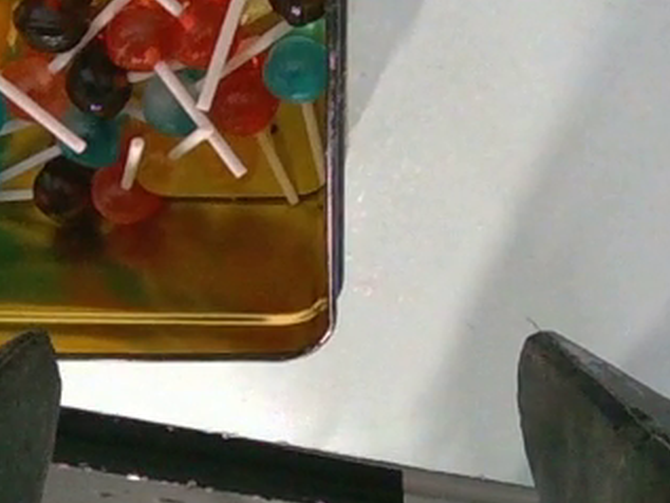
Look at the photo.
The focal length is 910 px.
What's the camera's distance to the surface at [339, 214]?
About 18.0 centimetres.
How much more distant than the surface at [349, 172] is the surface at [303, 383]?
About 5.9 centimetres.
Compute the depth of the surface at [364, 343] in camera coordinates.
About 27.1 centimetres.
